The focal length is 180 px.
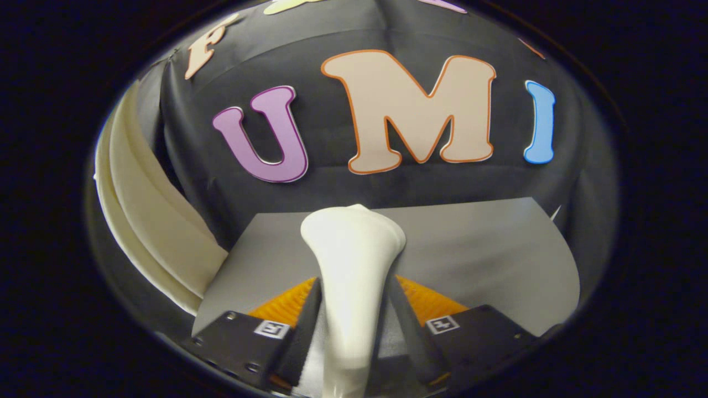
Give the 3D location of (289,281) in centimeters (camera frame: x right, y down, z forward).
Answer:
(-9.5, 12.0, 20.6)

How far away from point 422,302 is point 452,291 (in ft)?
0.45

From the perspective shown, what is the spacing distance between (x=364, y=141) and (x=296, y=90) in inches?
7.03

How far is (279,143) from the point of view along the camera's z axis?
1.093ft

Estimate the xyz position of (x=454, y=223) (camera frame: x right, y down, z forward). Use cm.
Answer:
(17.2, 4.0, 28.7)

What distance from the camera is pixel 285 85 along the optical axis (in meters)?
0.24

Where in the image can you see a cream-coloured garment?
(149, 221)

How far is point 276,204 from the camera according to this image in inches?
18.03

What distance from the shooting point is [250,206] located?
1.551ft

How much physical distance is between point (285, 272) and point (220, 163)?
397 millimetres

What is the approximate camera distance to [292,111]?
0.28 meters

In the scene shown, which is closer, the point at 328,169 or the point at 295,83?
the point at 295,83

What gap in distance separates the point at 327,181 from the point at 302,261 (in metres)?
0.22

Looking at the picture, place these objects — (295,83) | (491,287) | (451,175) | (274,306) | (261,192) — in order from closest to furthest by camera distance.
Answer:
(274,306)
(491,287)
(295,83)
(451,175)
(261,192)

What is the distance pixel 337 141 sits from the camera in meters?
0.32

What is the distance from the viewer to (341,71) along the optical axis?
221 mm

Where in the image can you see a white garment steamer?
(352,260)

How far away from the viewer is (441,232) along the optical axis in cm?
27.1

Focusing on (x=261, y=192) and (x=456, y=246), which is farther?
(x=261, y=192)
